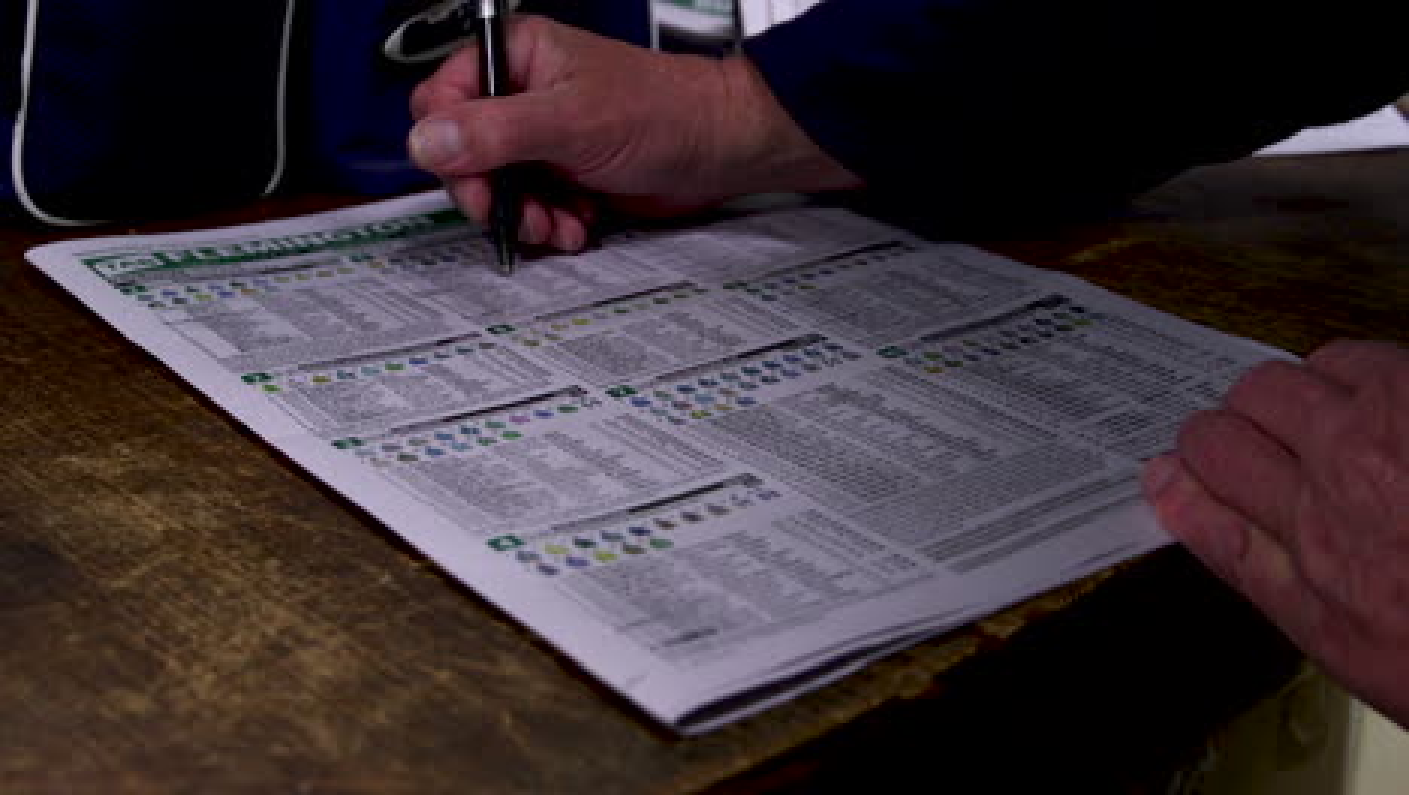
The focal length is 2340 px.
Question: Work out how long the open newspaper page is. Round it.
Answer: 38 centimetres.

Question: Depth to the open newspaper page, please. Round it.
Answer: 78 centimetres.

